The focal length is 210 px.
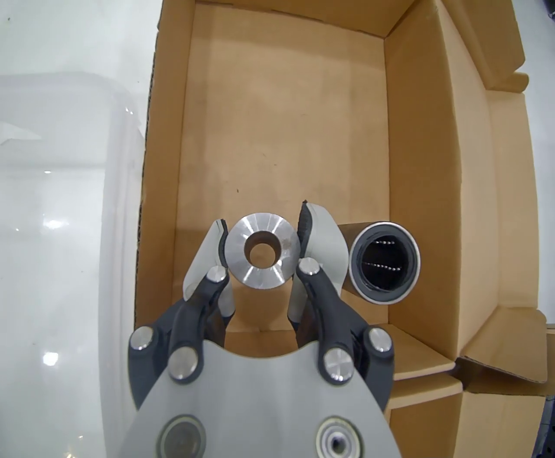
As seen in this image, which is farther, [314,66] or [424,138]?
[314,66]

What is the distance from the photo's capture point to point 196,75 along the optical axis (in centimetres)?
18.2

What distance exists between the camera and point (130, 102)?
0.176 metres

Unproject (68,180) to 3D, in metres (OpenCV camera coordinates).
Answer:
(-0.166, -0.033, 0.164)

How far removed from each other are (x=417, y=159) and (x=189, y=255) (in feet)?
0.712

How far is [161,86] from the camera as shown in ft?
0.412

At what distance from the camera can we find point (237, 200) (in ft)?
0.599

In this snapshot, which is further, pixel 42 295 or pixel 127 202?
pixel 42 295

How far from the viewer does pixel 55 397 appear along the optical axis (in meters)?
0.153

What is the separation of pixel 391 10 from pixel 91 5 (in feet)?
0.961

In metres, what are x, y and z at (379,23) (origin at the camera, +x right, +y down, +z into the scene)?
(0.115, -0.204, 0.198)

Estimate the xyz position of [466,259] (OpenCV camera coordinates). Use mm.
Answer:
(146, 29, 144)

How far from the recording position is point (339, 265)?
0.318 feet

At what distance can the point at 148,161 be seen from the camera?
114 mm

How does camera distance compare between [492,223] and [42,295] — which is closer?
[42,295]

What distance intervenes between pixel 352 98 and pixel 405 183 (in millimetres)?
101

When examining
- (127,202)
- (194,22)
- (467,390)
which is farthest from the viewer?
(194,22)

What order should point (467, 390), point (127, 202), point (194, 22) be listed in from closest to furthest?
point (127, 202) < point (467, 390) < point (194, 22)

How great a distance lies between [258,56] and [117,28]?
0.134 metres

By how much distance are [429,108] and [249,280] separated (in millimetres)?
204

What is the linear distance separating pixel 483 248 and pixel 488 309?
53 mm

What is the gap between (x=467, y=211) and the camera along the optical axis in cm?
14.6

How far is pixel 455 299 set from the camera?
0.466 feet
